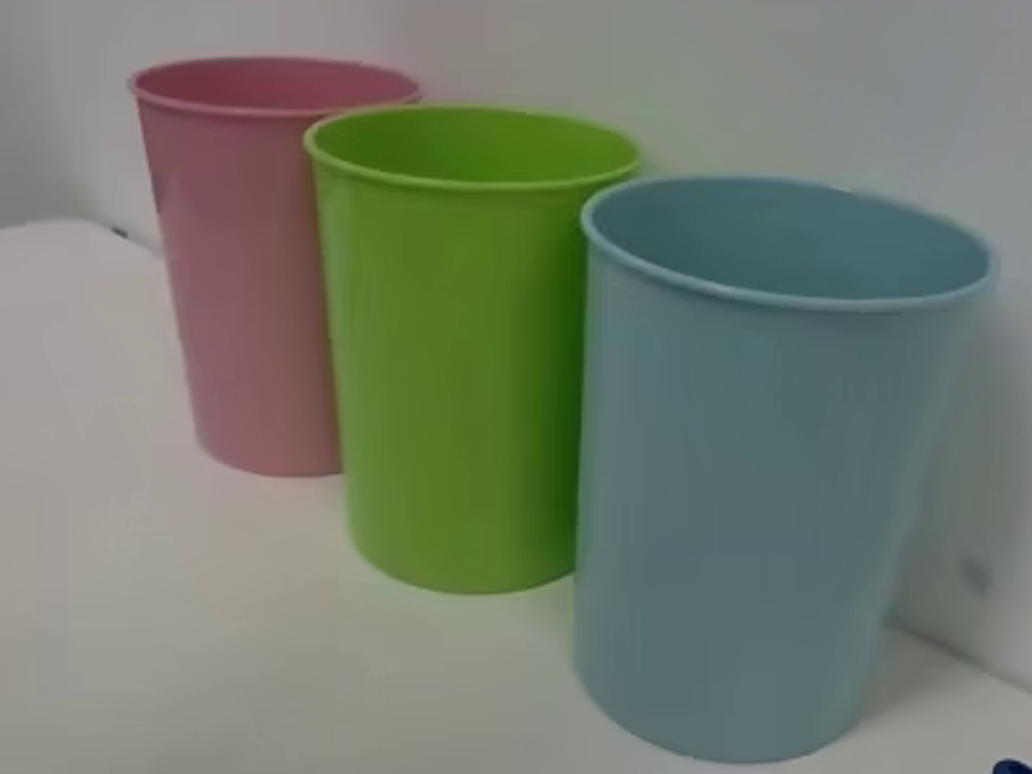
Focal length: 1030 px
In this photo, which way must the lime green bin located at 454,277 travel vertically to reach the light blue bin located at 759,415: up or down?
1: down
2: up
1: down
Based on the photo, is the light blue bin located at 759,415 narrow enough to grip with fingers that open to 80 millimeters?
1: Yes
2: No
2: No
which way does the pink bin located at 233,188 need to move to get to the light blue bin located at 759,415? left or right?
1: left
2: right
2: right
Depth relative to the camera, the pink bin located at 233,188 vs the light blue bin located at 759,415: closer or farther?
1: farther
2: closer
1: farther
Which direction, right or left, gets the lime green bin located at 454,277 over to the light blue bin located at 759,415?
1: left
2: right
2: right
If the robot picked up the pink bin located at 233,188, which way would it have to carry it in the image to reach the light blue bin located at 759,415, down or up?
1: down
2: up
1: down
